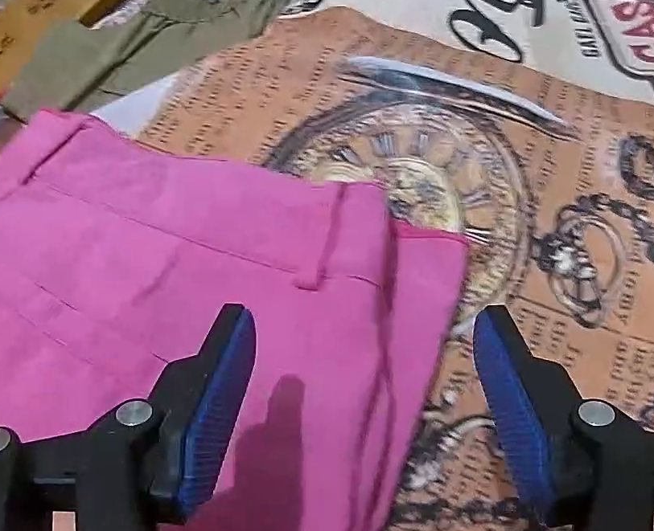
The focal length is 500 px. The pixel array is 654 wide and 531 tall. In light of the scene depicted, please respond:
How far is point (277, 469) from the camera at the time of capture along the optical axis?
0.144 metres

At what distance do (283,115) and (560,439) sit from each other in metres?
0.220

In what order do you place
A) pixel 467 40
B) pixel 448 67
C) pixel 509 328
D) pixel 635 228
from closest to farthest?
pixel 509 328 → pixel 635 228 → pixel 448 67 → pixel 467 40

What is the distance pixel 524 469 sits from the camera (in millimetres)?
76

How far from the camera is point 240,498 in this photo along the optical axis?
138 millimetres

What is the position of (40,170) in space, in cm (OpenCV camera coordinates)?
(-14.9, -4.4, 22.3)

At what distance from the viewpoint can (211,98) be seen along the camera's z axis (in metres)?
0.275

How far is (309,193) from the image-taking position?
0.202 meters

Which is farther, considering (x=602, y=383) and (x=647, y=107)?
(x=647, y=107)

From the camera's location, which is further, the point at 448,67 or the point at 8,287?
the point at 448,67

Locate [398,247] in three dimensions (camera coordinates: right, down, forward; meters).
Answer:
(0.029, -0.007, 0.198)

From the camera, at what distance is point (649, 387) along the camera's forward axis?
16.8 centimetres

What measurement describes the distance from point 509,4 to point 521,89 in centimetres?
11.4

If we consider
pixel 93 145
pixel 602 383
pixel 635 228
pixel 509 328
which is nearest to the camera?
pixel 509 328

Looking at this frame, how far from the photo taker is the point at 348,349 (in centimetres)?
16.5

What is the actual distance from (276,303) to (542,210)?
5.34 inches

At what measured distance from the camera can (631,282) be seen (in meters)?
0.196

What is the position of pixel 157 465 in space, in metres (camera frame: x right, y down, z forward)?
(-0.027, 0.033, 0.072)

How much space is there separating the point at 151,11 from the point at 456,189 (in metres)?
0.413

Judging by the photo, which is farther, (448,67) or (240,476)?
(448,67)

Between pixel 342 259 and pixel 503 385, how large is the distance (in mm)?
97

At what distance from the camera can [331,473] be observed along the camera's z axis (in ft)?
0.473

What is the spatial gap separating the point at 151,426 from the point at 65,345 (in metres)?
0.112
